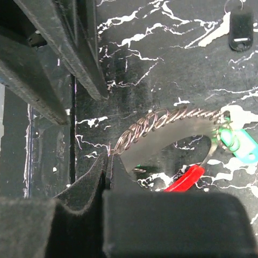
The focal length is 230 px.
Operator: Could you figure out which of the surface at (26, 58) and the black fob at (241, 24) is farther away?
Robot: black fob at (241, 24)
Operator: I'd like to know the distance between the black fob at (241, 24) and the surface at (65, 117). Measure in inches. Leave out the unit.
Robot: 8.0
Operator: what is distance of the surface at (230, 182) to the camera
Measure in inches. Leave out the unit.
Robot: 8.4
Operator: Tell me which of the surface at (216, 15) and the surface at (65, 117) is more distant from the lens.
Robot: surface at (216, 15)
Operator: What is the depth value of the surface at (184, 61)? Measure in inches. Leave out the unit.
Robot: 10.1
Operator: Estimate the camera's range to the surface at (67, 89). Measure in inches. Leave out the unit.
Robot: 12.3
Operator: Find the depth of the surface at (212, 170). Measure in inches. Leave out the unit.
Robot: 8.8
